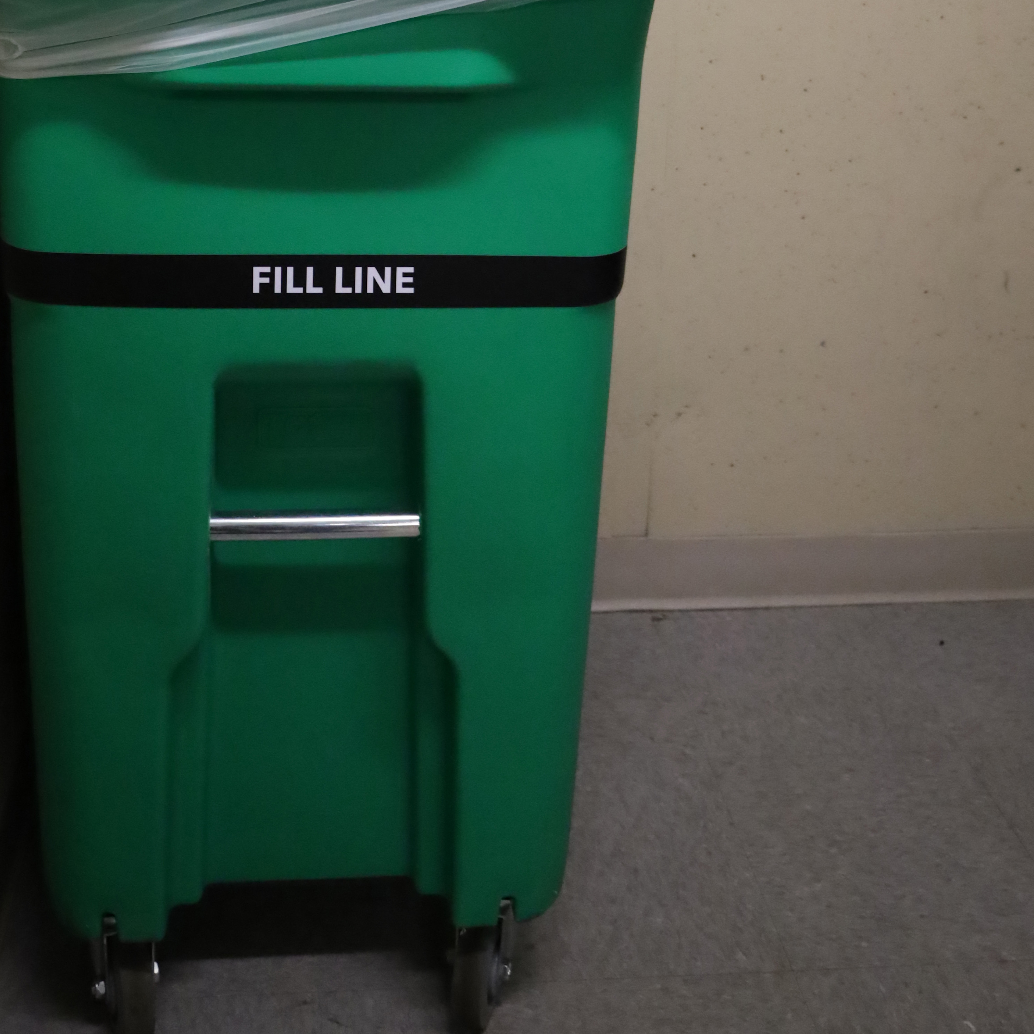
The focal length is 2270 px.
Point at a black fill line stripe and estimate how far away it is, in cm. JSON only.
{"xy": [308, 278], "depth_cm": 189.8}
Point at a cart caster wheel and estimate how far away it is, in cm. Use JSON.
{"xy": [481, 972], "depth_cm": 209.8}
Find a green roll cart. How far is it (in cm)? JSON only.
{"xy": [309, 342], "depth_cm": 191.4}
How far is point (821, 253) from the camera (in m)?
2.715
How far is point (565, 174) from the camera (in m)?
1.902
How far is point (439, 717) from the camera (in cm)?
206.8
